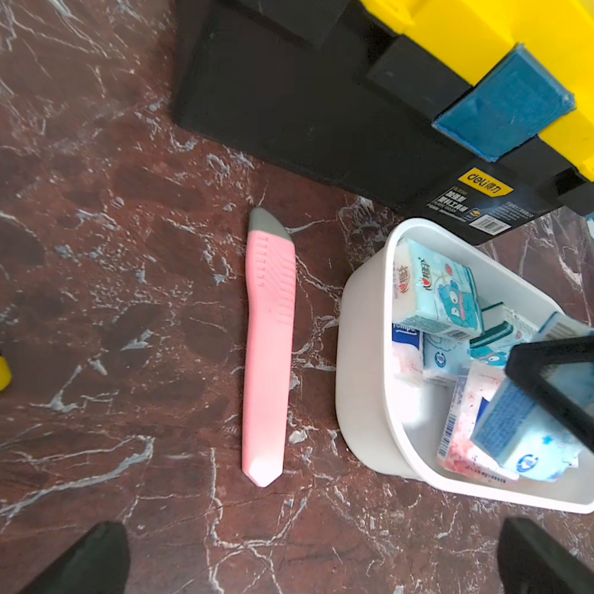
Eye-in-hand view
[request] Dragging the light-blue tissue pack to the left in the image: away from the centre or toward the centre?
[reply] toward the centre
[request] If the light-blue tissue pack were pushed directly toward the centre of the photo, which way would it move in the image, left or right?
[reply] left
